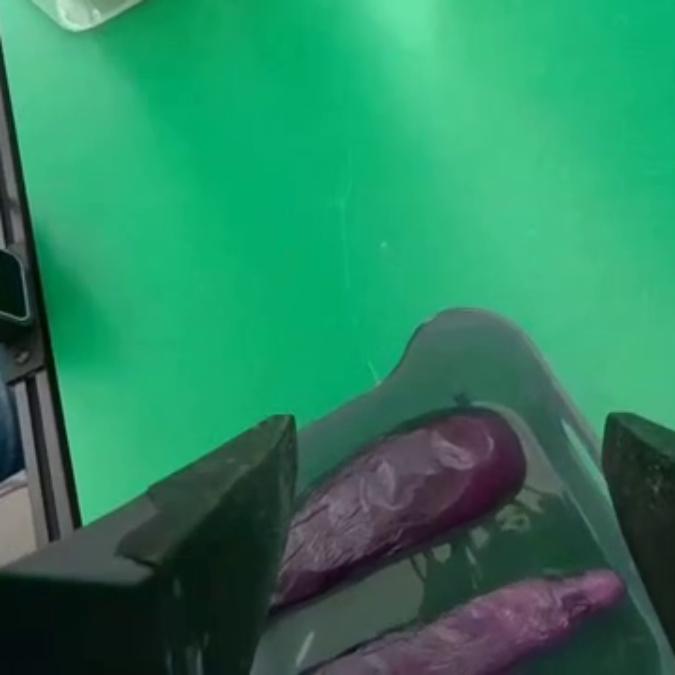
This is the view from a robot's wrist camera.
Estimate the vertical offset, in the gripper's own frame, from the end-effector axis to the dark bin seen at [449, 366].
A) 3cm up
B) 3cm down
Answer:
B
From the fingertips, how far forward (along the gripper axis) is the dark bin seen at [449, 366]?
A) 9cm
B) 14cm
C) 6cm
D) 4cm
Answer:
A
